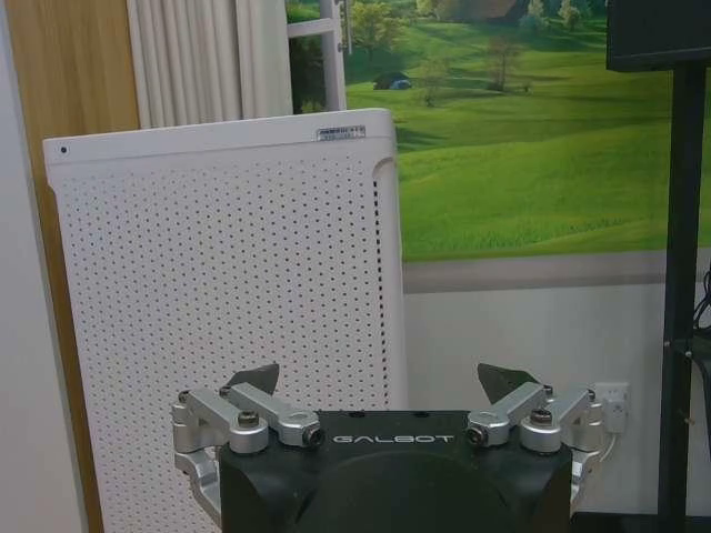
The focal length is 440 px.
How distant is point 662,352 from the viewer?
110.8 cm

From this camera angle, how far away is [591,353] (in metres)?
1.134

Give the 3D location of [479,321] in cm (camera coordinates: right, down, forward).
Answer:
(32.5, 12.9, 116.3)

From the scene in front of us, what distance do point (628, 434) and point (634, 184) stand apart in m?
0.651

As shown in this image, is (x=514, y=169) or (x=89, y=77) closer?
(x=89, y=77)

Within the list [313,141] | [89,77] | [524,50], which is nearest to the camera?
[313,141]

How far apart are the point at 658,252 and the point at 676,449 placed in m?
0.464

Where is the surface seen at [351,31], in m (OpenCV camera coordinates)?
(-0.012, -0.609, 1.101)

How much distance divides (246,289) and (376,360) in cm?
22.7

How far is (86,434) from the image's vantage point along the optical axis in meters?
0.819

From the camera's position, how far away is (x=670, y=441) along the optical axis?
1.010 metres

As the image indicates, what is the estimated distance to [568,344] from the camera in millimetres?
1139

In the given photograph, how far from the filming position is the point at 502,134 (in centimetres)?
108.6

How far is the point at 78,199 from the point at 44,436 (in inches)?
17.97

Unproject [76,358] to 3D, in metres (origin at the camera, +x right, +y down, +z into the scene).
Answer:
(-0.519, 0.158, 0.806)

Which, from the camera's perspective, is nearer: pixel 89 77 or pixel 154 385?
pixel 154 385

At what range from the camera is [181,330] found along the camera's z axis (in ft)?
2.307

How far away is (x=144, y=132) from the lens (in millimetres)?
659

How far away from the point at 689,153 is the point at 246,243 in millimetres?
919

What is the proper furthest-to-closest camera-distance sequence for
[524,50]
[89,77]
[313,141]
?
[524,50]
[89,77]
[313,141]

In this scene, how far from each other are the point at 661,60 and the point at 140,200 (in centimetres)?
93.5

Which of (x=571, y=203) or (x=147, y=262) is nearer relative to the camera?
(x=147, y=262)

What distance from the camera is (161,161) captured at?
0.666 metres
